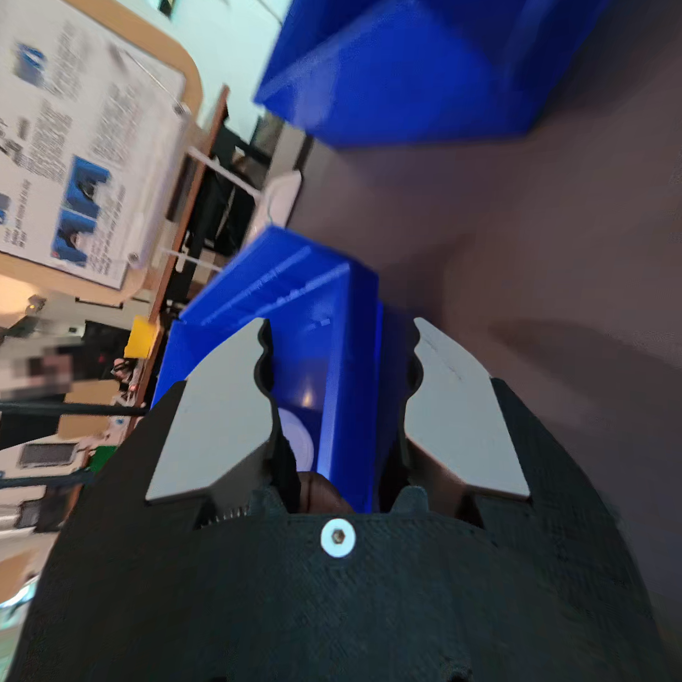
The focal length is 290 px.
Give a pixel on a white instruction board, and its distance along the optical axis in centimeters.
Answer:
(74,147), 33.6 centimeters

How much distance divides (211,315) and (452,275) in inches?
10.57

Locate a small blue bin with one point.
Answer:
(347, 369)

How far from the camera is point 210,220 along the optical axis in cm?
155.7

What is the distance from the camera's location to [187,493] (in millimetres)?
60

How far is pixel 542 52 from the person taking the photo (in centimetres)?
13.7

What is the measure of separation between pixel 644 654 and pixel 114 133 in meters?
0.527

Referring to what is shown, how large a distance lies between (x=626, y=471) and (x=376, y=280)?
0.495 ft

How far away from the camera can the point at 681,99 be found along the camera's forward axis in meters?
0.116

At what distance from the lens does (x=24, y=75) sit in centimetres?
31.0

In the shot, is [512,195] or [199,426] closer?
[199,426]

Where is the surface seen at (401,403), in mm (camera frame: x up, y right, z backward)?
(-40, 39, -185)

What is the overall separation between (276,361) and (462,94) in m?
0.267

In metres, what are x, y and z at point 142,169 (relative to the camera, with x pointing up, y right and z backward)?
(0.216, -0.249, -0.359)

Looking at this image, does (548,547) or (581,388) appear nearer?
(548,547)

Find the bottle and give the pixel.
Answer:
[297,432]

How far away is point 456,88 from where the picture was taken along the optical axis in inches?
5.88

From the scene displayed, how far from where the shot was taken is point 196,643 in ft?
0.127

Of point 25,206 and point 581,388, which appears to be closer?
point 581,388

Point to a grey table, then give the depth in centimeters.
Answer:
[517,258], 15.1 centimeters

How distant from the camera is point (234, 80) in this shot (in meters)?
3.688
